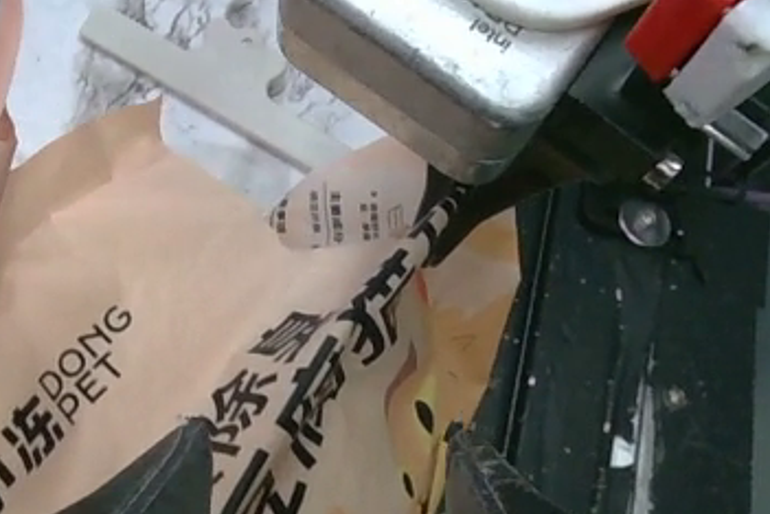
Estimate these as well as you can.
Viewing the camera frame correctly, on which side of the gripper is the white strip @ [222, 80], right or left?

left

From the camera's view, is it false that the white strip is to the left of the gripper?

no

